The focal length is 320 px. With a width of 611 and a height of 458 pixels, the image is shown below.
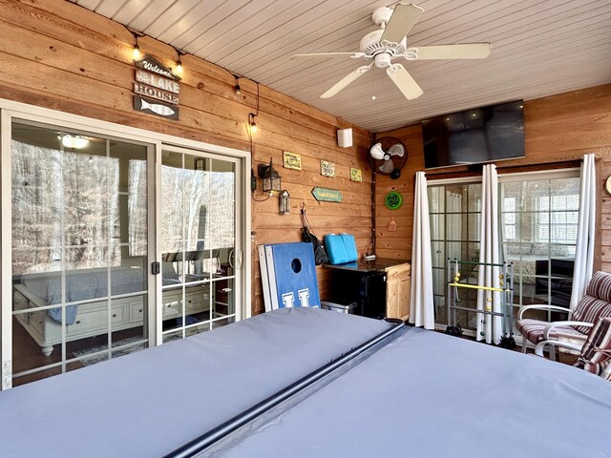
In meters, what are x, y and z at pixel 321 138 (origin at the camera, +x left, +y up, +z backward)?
(-0.19, 1.11, -3.96)

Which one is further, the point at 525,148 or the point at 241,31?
the point at 525,148

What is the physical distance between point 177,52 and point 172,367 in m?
2.38

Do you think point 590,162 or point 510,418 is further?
point 590,162

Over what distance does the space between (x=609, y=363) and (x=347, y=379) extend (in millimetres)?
2091

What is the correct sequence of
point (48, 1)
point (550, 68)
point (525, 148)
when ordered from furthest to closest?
1. point (525, 148)
2. point (550, 68)
3. point (48, 1)

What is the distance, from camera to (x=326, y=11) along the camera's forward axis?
2104 millimetres

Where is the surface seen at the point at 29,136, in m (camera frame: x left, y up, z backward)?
(1.66, 0.55, -1.93)

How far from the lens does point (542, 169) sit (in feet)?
11.9

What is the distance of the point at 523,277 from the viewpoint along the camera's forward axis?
3840 mm

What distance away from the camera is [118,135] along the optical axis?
7.39ft

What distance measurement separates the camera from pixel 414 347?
140 cm

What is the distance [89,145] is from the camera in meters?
2.16

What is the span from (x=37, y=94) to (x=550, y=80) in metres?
4.22

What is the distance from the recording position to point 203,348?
1.38m

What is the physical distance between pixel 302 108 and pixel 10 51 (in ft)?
8.25

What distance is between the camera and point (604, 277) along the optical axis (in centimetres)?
291

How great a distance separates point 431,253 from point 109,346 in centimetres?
375

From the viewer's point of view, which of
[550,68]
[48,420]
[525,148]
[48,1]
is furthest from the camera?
[525,148]

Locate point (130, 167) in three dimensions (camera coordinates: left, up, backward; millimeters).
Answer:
(1292, 454, -2365)

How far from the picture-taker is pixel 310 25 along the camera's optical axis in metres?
2.26

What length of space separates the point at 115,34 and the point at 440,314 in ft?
15.3

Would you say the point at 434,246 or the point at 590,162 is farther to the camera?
the point at 434,246
